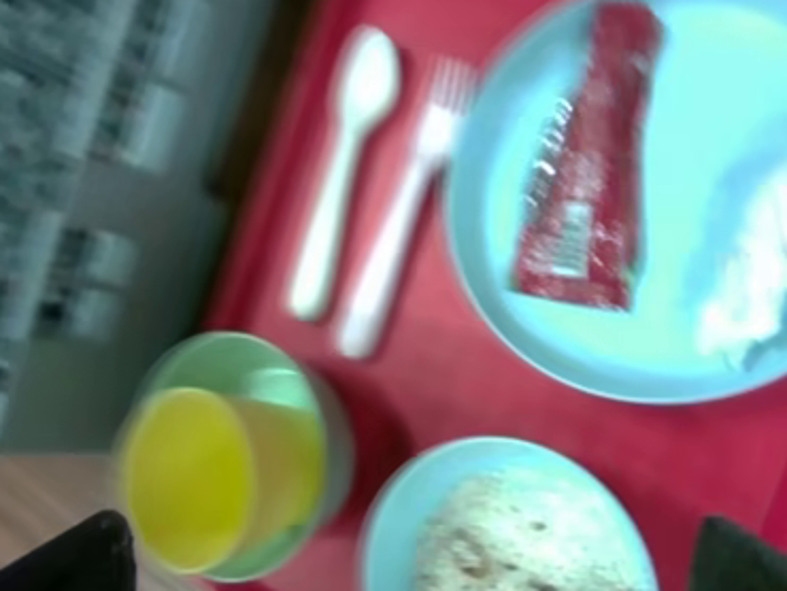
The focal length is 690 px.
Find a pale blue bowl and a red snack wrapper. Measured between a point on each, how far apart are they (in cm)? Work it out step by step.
Pale blue bowl: at (466, 458), depth ≈ 30.3 cm
Red snack wrapper: at (583, 224), depth ≈ 30.9 cm
Difference across the image ≈ 11.6 cm
Depth difference = 30.9 - 30.3 = 0.6 cm
Distance = √(difference across the image² + depth difference²) = √(11.6² + 0.6²) = 11.6 cm
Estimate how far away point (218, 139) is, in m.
0.403
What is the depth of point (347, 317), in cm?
36.2
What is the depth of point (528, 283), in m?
0.324
